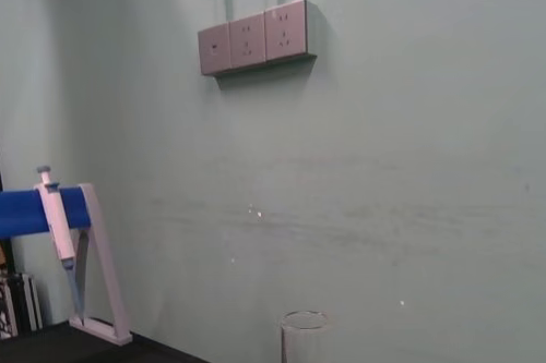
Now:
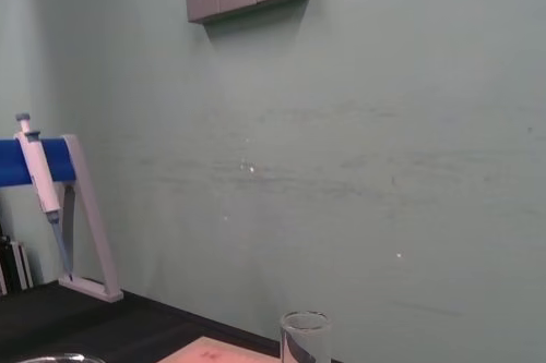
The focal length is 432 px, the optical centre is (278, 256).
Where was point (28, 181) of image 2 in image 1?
[46, 229]
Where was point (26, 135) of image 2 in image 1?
[46, 187]
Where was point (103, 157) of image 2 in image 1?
[115, 196]
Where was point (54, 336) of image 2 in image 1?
out of view
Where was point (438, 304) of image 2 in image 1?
[441, 352]
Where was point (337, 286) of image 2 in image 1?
[342, 330]
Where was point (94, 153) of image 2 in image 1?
[106, 192]
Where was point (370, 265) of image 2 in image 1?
[374, 311]
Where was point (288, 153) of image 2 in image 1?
[295, 200]
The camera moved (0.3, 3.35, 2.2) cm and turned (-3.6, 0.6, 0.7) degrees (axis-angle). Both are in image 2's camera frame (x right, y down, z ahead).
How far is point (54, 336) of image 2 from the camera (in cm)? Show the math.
Match in image 1: out of view, so can't triangulate
Estimated depth ≈ 60.7 cm
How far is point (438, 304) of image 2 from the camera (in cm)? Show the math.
Match in image 1: (441, 352)
Lens distortion: small
With the camera's turn undone = (441, 352) rotated by (3.6, -0.6, -0.7) degrees = (435, 322)
Disparity in y = 322 − 304 = 18 px
Pixels from centre = 322 − 256 = 66 px
Depth = (focal length × move down − pixels from centre × move ahead) ÷ disparity = (432 × 3.35 − 66 × 2.2) ÷ 18 = (1447.2 − 145.2) ÷ 18 = 1302 ÷ 18 = 72.3 cm
